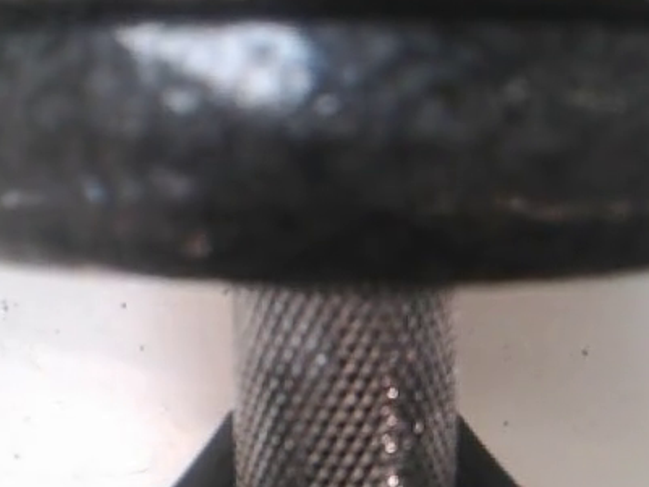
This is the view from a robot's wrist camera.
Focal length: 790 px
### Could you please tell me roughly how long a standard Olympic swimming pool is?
50 metres

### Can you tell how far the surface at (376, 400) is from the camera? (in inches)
Approximately 3.0 inches.

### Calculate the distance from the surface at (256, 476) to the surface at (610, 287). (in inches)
I'd say 3.3 inches.

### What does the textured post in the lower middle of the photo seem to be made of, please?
It seems to be made of metal.

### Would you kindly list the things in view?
Dark rounded object, knurled post, dark gripper parts, pale speckled surface

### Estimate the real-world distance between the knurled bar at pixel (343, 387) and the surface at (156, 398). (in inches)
About 2.8 inches.

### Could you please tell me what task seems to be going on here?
Possibly approaching or grasping an object

